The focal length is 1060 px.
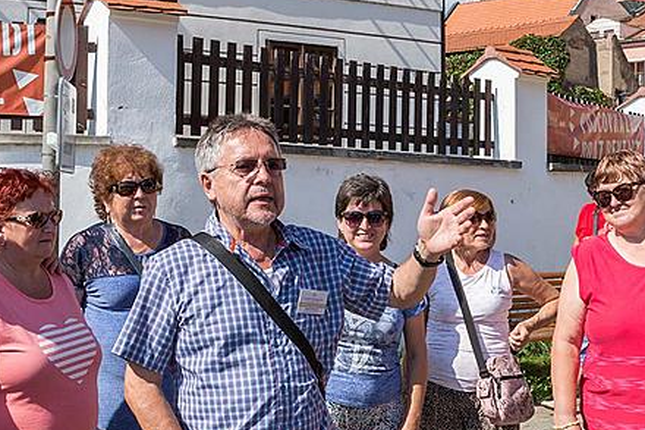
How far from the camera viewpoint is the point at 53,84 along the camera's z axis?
307 inches

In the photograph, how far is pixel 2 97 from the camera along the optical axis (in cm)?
886

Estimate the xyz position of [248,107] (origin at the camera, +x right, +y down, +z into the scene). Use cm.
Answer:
(-65, -95, 959)

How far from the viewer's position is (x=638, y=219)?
4.07 metres

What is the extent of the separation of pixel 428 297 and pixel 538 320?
1.69ft

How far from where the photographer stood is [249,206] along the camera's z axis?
3044 millimetres

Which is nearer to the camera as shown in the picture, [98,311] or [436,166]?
[98,311]

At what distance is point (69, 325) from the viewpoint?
11.7 feet

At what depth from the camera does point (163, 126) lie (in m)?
8.90

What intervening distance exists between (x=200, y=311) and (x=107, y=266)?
1.53 meters

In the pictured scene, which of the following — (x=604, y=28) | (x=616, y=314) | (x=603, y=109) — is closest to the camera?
(x=616, y=314)

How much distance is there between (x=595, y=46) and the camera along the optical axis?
45027 mm

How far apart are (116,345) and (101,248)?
147 centimetres

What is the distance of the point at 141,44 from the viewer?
345 inches

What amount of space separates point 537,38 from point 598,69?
471cm

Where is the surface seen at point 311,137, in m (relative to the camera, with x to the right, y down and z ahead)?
(-0.10, -0.72, 10.02)

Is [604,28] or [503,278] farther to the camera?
[604,28]

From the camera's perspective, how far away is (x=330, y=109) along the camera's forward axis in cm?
1019

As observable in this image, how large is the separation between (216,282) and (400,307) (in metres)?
0.64

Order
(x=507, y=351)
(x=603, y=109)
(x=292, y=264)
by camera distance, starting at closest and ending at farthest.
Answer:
(x=292, y=264) → (x=507, y=351) → (x=603, y=109)

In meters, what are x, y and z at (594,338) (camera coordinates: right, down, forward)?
(1.06, 0.48, 4.05)

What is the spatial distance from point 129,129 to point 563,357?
529 centimetres

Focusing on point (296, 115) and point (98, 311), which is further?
point (296, 115)
